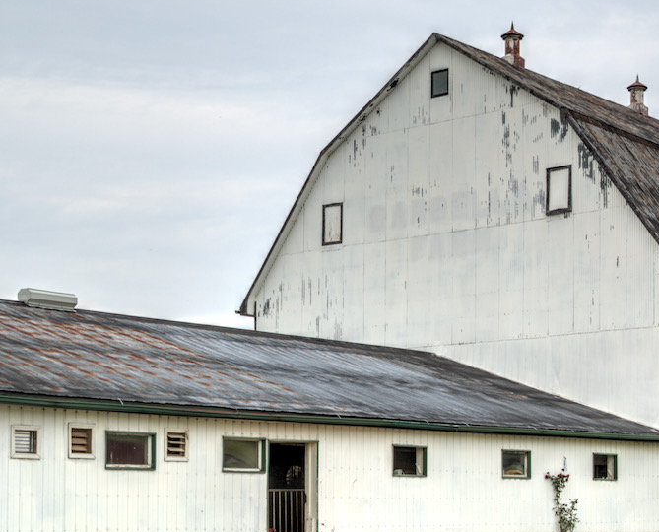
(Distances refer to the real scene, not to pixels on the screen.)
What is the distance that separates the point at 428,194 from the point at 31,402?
1950cm

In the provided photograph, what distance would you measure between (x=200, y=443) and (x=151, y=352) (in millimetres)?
4145

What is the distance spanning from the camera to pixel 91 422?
21.4 metres

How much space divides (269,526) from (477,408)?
6593 mm

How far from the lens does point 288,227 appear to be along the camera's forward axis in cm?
4112

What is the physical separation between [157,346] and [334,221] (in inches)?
519

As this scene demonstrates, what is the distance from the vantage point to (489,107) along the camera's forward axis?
37.1 metres

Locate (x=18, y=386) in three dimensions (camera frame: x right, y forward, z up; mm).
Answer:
(-4457, 20421, -1724)

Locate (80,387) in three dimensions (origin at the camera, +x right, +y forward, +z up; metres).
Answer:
(-3.74, 21.41, -1.82)

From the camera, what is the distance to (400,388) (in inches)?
1167

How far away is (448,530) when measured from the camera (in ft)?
87.6

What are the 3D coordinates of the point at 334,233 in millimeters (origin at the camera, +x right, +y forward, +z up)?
(128, 40078, 867)

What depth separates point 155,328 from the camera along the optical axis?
1185 inches

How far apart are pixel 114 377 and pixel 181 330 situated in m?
7.89

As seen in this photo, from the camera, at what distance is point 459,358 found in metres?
37.1

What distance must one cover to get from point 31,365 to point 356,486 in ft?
20.9

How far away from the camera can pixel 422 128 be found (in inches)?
1512

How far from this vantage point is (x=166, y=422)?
73.6 ft
